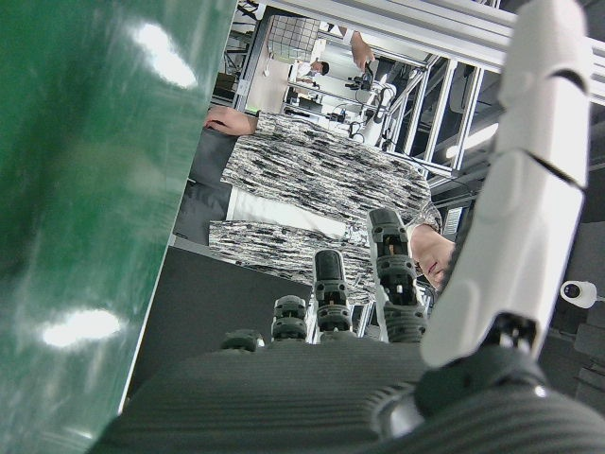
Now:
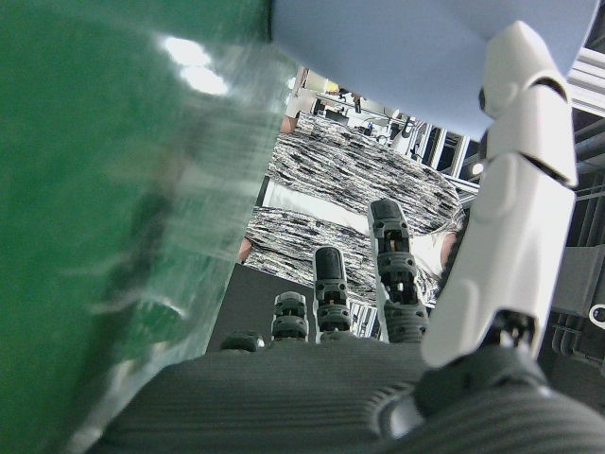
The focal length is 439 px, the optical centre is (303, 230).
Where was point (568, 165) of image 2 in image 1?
moved
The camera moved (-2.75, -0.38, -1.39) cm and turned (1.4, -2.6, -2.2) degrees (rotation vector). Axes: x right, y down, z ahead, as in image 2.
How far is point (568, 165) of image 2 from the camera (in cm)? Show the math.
Same point in image 1: it moved, so can't triangulate
Depth ~ 8.7 cm
